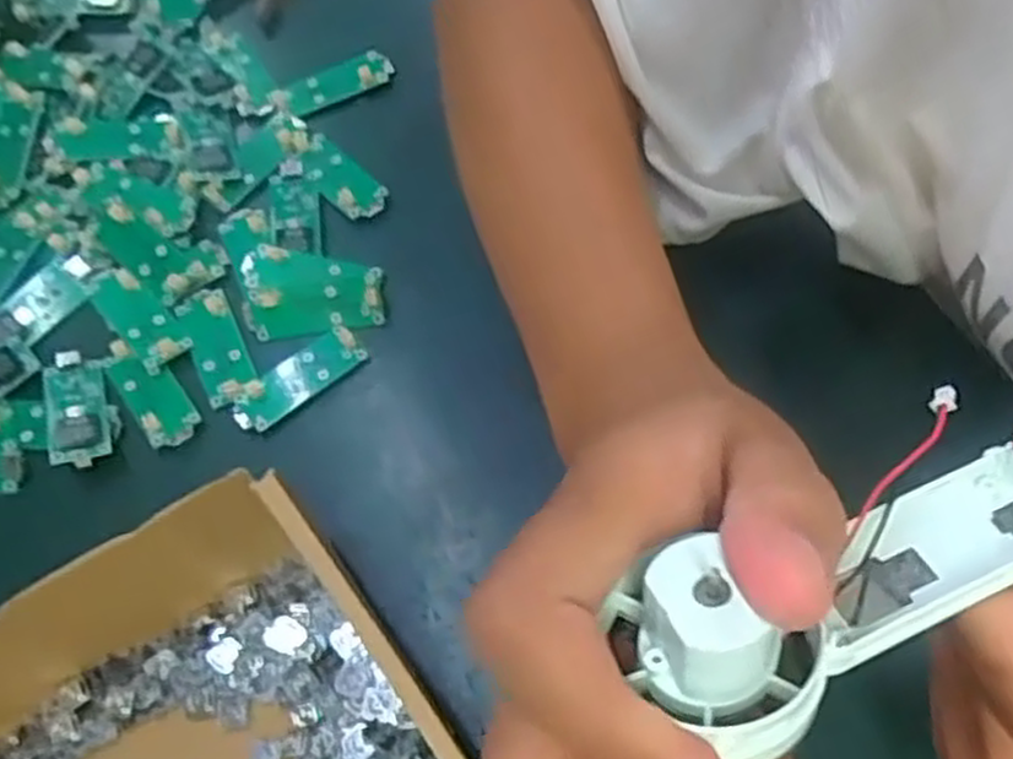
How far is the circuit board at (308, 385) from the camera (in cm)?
34.2
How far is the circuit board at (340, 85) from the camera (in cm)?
40.1
